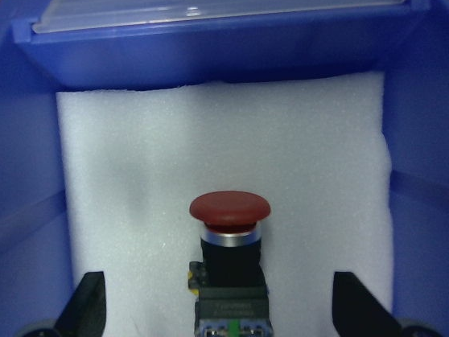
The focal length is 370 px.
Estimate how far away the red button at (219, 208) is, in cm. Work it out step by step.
True size ≈ 3.7 cm
Edge pixels: (190, 210), (269, 207)
Size in pixels = √((269 - 190)² + (210 - 207)²) = 79 px
Distance from the camera = focal length · true size / size in pixels = 370 · 3.7 / 79 = 17.3 cm
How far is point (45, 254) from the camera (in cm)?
17.7
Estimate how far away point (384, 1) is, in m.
0.153
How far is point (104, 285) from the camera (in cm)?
14.4
